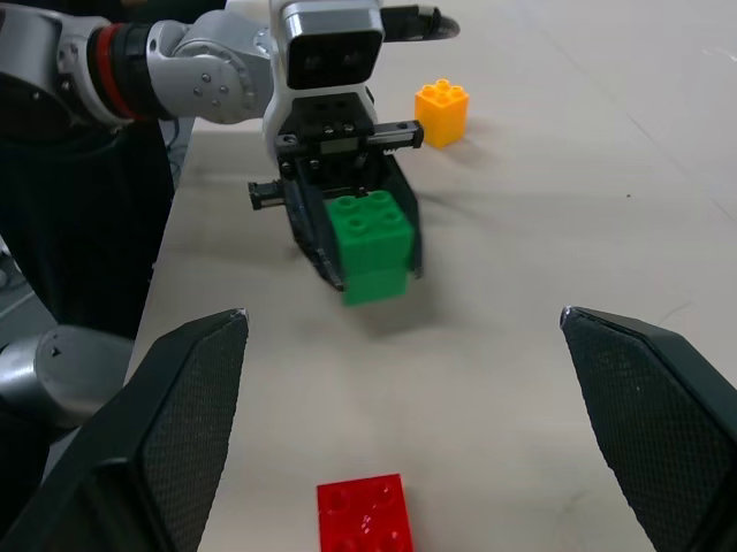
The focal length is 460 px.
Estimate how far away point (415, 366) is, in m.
0.226
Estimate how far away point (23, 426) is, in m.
0.352
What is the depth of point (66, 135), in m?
0.296
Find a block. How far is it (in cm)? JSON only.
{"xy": [441, 102], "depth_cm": 34.4}
